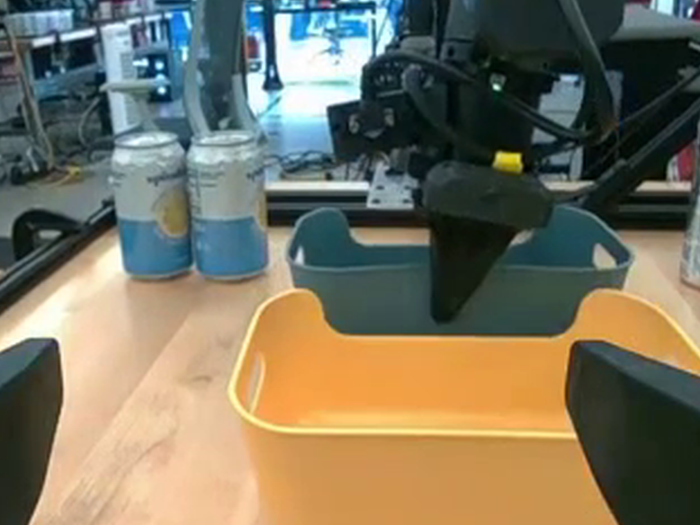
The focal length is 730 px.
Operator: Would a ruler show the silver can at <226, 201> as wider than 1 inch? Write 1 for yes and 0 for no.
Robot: 1
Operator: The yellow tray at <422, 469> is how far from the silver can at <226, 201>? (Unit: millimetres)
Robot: 366
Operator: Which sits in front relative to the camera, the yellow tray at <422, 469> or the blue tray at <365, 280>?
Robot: yellow tray
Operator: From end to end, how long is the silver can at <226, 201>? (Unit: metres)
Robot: 0.127
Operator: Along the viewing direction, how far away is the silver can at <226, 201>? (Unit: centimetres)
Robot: 62.0
